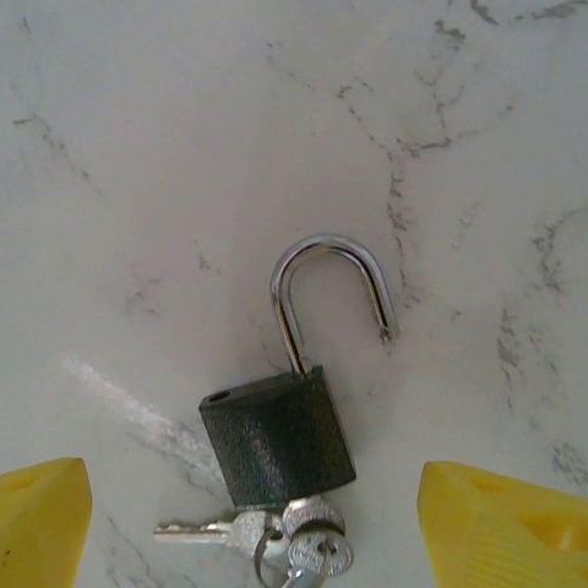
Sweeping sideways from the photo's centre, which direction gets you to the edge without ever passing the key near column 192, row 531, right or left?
right
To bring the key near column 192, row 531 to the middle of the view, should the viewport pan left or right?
left
